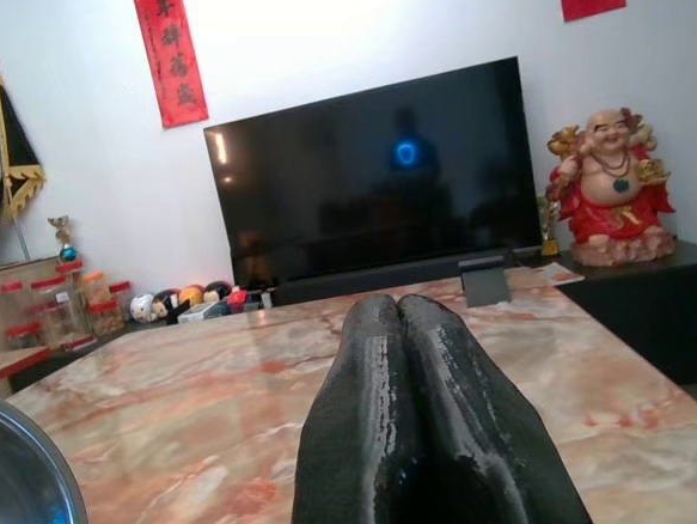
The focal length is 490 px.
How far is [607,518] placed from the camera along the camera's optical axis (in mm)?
273

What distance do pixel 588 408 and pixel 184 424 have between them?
1.299 feet

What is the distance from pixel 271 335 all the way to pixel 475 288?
0.333 m

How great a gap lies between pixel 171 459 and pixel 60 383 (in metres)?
0.454

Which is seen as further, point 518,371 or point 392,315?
point 518,371

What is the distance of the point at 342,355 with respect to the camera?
0.077m

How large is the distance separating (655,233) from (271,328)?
3.780 feet

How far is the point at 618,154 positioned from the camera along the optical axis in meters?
1.399

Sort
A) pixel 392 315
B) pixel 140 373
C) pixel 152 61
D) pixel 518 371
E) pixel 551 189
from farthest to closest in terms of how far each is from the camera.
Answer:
pixel 152 61, pixel 551 189, pixel 140 373, pixel 518 371, pixel 392 315

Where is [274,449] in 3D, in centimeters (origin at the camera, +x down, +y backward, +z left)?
(16.5, -42.9, 6.6)

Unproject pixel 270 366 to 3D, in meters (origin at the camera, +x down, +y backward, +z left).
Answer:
(0.138, -0.645, 0.103)

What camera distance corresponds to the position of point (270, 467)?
40.1cm

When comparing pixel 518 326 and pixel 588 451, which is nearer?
pixel 588 451

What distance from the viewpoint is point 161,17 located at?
5.855 ft

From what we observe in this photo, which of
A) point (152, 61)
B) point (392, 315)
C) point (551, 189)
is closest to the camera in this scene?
point (392, 315)

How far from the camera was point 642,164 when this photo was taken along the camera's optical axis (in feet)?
4.534

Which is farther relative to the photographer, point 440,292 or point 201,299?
point 201,299

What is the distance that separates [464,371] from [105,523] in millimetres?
406

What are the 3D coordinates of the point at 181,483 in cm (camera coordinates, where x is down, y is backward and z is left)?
(18.4, -40.4, 13.9)

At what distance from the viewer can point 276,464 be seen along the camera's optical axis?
15.80 inches

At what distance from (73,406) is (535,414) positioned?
731 millimetres

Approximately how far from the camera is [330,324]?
0.788 metres

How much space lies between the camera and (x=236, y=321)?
955 millimetres
